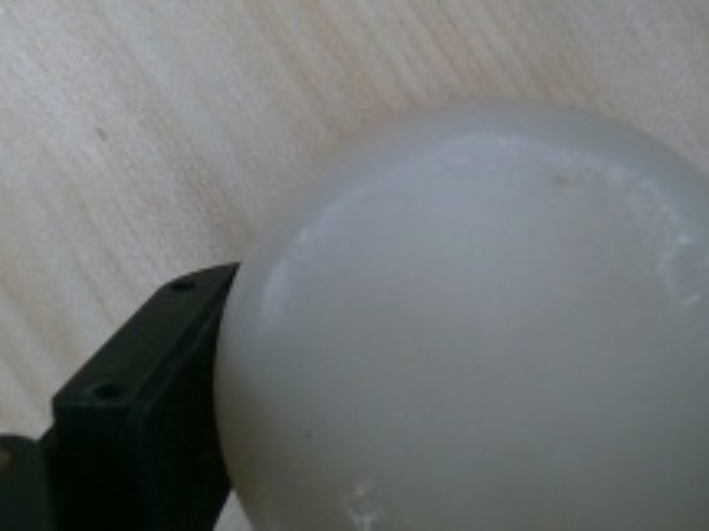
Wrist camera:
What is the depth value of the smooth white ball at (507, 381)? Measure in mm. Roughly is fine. 68 mm.
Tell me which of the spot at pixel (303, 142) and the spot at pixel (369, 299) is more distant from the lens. The spot at pixel (303, 142).
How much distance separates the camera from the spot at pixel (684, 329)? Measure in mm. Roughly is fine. 68 mm.
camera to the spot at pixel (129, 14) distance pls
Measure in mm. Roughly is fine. 111 mm.
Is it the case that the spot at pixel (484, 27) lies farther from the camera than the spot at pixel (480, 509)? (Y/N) Y.
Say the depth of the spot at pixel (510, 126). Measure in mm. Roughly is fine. 70 mm.
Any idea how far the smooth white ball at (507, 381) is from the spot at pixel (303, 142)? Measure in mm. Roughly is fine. 57 mm.
